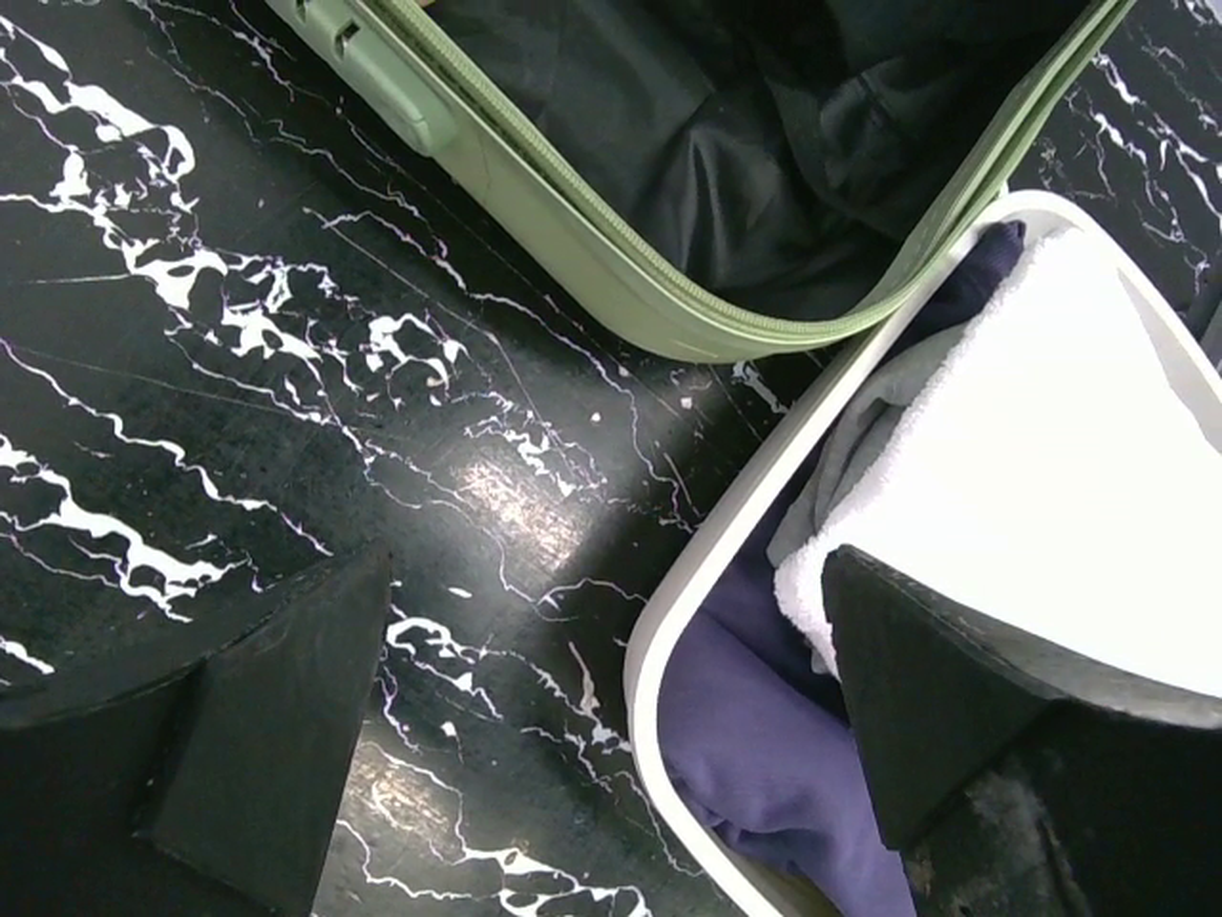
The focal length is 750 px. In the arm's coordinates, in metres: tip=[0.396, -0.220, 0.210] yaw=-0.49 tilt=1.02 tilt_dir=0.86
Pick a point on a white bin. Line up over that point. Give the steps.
White bin: at (652, 640)
Going straight down, the gripper lands at: (459, 555)
Offset right in the image ≈ 0.061 m
Offset up in the image ≈ -0.031 m
Image right, in the arm's axes = (cos(yaw), sin(yaw)) = (cos(-0.49), sin(-0.49)) = (0.882, -0.471)
Image up, in the arm's axes = (-sin(yaw), cos(yaw)) = (0.471, 0.882)
Move = offset right × image right + offset up × image up = 0.061 × (0.882, -0.471) + (-0.031) × (0.471, 0.882) = (0.039, -0.056) m
Target = tip + move = (0.396, -0.220) + (0.039, -0.056) = (0.435, -0.276) m
Length of the move = √(0.039² + (-0.056)²) = 0.068 m
Already lined up (within 0.02 m)? 0.068 ≥ 0.02, so no
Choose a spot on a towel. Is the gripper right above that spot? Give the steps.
Towel: at (1041, 488)
Going straight down, the gripper lands at: (459, 555)
Offset right in the image ≈ 0.217 m
Offset up in the image ≈ 0.029 m
Image right, in the arm's axes = (cos(yaw), sin(yaw)) = (cos(-0.49), sin(-0.49)) = (0.882, -0.471)
Image up, in the arm's axes = (-sin(yaw), cos(yaw)) = (0.471, 0.882)
Move = offset right × image right + offset up × image up = 0.217 × (0.882, -0.471) + 0.029 × (0.471, 0.882) = (0.205, -0.077) m
Target = tip + move = (0.396, -0.220) + (0.205, -0.077) = (0.601, -0.297) m
Length of the move = √(0.205² + (-0.077)²) = 0.219 m
Lined up (within 0.02 m)? 0.219 ≥ 0.02, so no
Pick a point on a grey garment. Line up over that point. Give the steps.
Grey garment: at (863, 430)
Going straight down, the gripper lands at: (459, 555)
Offset right in the image ≈ 0.160 m
Offset up in the image ≈ 0.055 m
Image right, in the arm's axes = (cos(yaw), sin(yaw)) = (cos(-0.49), sin(-0.49)) = (0.882, -0.471)
Image up, in the arm's axes = (-sin(yaw), cos(yaw)) = (0.471, 0.882)
Move = offset right × image right + offset up × image up = 0.160 × (0.882, -0.471) + 0.055 × (0.471, 0.882) = (0.167, -0.027) m
Target = tip + move = (0.396, -0.220) + (0.167, -0.027) = (0.563, -0.247) m
Length of the move = √(0.167² + (-0.027)²) = 0.169 m
Already lined up (within 0.02 m)? 0.169 ≥ 0.02, so no
